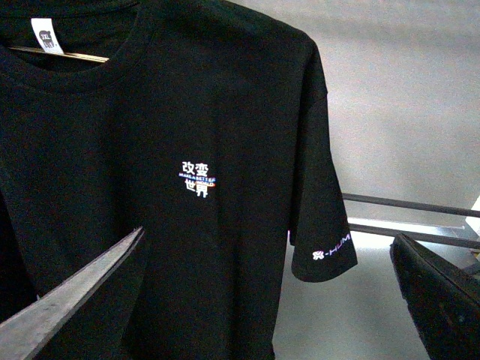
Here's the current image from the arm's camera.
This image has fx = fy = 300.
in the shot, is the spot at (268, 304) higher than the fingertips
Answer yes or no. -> no
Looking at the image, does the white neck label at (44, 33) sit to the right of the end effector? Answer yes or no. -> no
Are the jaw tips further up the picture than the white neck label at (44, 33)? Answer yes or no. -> no
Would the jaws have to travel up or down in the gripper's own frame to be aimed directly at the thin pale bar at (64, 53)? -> up
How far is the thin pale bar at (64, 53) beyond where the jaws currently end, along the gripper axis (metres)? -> 0.208 metres
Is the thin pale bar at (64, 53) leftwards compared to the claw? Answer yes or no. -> yes
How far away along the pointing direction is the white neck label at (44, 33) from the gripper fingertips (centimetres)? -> 20.6 centimetres
